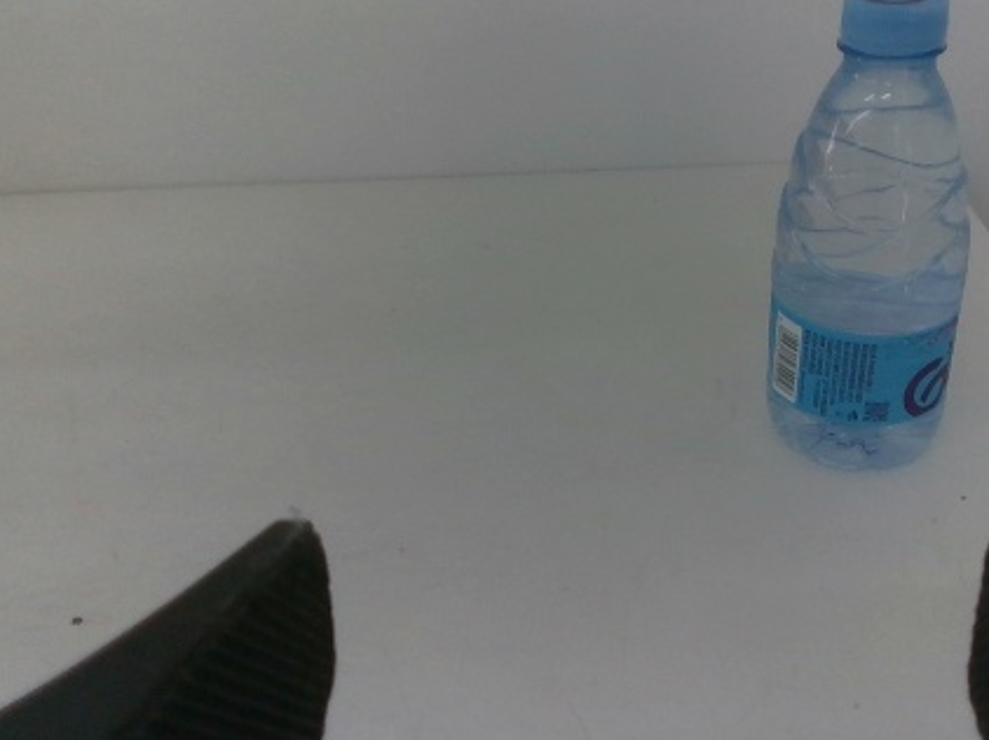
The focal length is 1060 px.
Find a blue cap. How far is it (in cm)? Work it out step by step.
Position in the image: (894, 26)
Opposite edges: (842, 21), (947, 21)
Apparent size = 947 - 842 = 105 px
Actual size ≈ 3.0 cm
Distance from the camera = focal length · actual size / apparent size = 1060 · 3.0 / 105 = 30.3 cm
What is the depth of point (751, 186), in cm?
62.8
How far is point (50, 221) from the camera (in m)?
0.606
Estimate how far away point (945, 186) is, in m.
0.342
